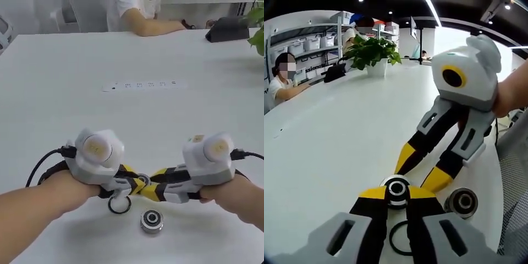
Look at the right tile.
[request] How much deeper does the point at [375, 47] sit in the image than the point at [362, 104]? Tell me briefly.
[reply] About 20.0 cm further away.
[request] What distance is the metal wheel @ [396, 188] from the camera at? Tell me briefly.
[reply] Approximately 12.4 cm.
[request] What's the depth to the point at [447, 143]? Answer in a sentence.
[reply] I'd say 20.6 cm.
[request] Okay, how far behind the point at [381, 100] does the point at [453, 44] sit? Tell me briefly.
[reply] Looks like 304.8 cm.
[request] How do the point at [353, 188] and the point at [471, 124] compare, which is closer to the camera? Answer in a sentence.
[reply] The point at [471, 124] is closest.
